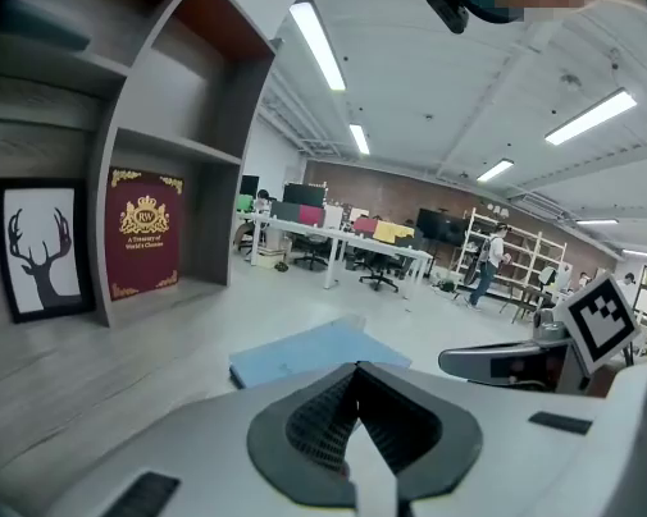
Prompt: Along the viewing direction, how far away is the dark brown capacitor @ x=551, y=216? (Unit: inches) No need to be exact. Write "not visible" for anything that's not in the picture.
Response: not visible

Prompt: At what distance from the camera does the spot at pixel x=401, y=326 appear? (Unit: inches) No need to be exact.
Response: Around 73 in

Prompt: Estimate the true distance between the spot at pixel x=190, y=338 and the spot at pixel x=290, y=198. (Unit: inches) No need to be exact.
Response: Around 100 in

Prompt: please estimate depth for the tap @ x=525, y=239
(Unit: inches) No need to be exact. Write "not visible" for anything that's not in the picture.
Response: not visible

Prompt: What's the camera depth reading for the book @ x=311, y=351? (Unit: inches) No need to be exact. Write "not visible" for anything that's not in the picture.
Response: Around 10 in

